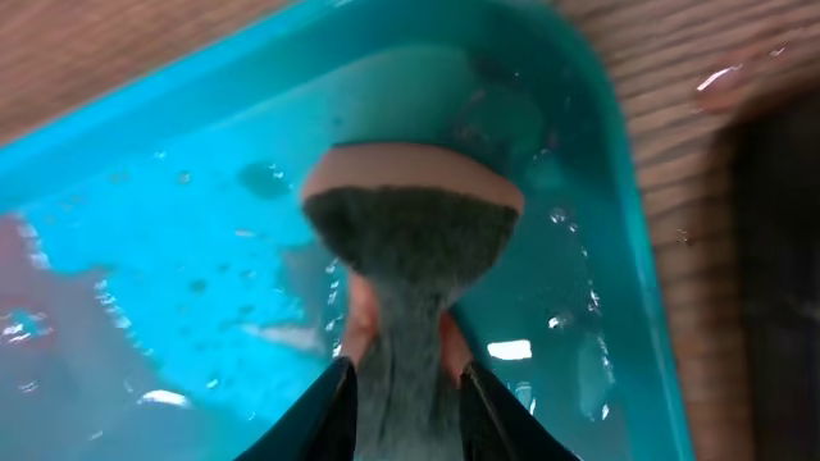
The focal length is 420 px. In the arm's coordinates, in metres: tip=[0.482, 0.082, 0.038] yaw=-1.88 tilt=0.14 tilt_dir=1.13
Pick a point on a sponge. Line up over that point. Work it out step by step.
Sponge: pixel (410, 231)
Where the gripper would land: (424, 290)
Gap right in the picture ≈ -0.001 m
Gap up in the picture ≈ 0.032 m
Picture right, in the arm's axes = (cos(yaw), sin(yaw)) = (cos(-1.88), sin(-1.88)) = (-0.304, -0.953)
Picture up, in the arm's axes = (-sin(yaw), cos(yaw)) = (0.953, -0.304)
Move = gap right · picture right + gap up · picture up = -0.001 · (-0.304, -0.953) + 0.032 · (0.953, -0.304) = (0.031, -0.009) m
Target = tip + move = (0.482, 0.082) + (0.031, -0.009) = (0.513, 0.073) m
Length of the move = √(0.031² + (-0.009)²) = 0.032 m
Lined up to begin with (within 0.02 m)? 0.032 ≥ 0.02, so no
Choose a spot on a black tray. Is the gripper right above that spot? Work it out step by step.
Black tray: pixel (782, 256)
Where the gripper would land: (424, 290)
Gap right in the picture ≈ 0.093 m
Gap up in the picture ≈ 0.021 m
Picture right, in the arm's axes = (cos(yaw), sin(yaw)) = (cos(-1.88), sin(-1.88)) = (-0.304, -0.953)
Picture up, in the arm's axes = (-sin(yaw), cos(yaw)) = (0.953, -0.304)
Move = gap right · picture right + gap up · picture up = 0.093 · (-0.304, -0.953) + 0.021 · (0.953, -0.304) = (-0.008, -0.095) m
Target = tip + move = (0.482, 0.082) + (-0.008, -0.095) = (0.474, -0.013) m
Length of the move = √((-0.008)² + (-0.095)²) = 0.095 m
Lined up (within 0.02 m)? 0.095 ≥ 0.02, so no
